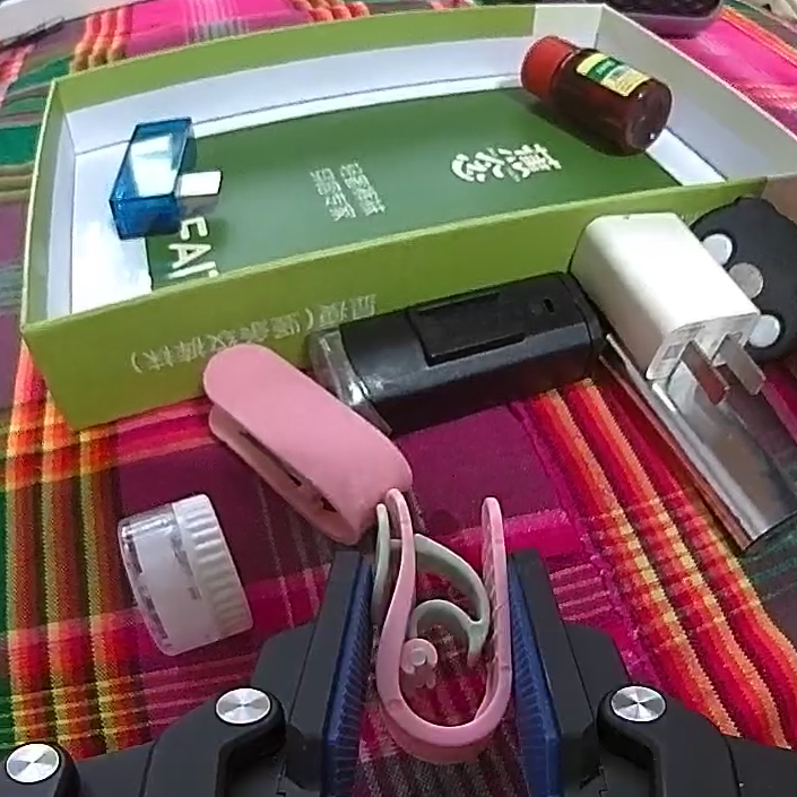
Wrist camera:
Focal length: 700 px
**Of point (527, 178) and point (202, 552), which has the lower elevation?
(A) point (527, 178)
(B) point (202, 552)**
A

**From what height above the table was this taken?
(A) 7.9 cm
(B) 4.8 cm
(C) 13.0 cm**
C

